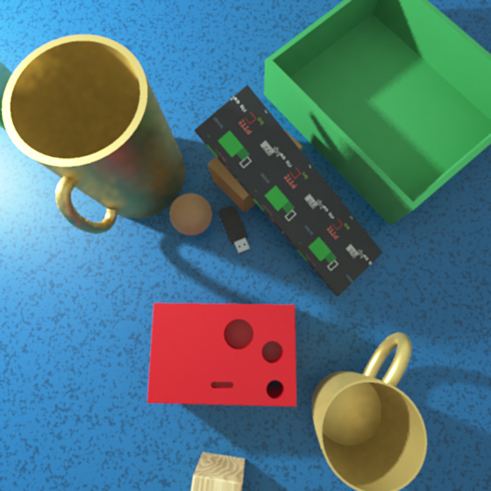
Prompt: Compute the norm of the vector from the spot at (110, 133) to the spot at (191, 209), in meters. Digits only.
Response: 0.13

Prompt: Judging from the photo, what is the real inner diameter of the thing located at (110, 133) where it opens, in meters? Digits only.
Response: 0.09

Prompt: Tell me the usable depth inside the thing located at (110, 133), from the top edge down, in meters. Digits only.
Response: 0.13

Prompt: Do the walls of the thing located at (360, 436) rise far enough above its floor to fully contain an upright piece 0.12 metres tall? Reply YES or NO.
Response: NO

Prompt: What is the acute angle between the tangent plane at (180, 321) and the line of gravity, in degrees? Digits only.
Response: 90

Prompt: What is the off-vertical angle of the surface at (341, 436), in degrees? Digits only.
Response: 90

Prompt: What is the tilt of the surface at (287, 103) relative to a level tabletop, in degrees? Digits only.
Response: 90

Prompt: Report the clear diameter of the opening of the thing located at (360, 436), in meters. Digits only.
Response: 0.07

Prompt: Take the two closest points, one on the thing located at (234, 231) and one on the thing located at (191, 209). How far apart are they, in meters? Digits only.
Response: 0.01

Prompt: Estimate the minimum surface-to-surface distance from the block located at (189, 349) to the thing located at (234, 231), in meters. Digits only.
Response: 0.05

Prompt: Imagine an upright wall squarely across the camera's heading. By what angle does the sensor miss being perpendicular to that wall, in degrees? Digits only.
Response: 12

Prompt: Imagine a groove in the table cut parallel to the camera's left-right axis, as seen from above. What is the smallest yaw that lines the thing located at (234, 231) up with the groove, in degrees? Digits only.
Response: 67

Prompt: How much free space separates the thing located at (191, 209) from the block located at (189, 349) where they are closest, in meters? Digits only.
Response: 0.06

